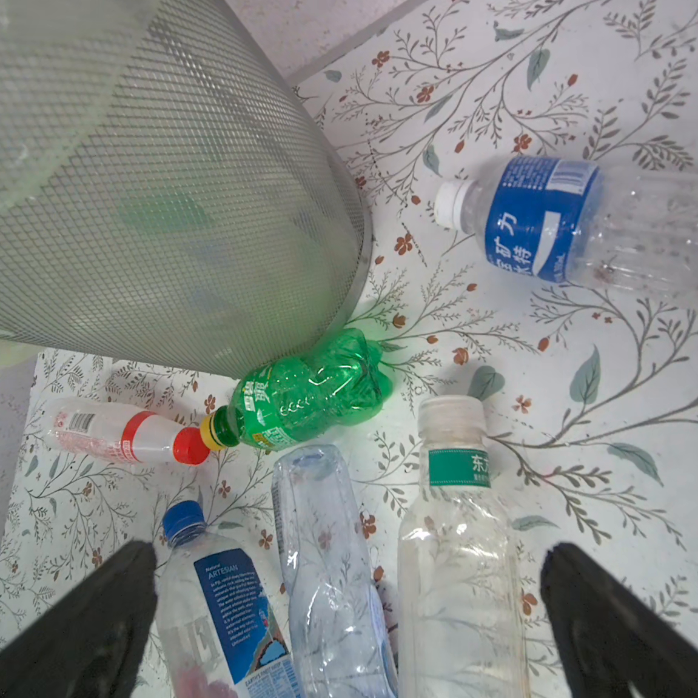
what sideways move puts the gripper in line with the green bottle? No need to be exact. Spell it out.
Left twenty-two millimetres
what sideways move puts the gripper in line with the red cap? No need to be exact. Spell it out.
Left one hundred forty-eight millimetres
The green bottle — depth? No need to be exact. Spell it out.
Two hundred seventy-five millimetres
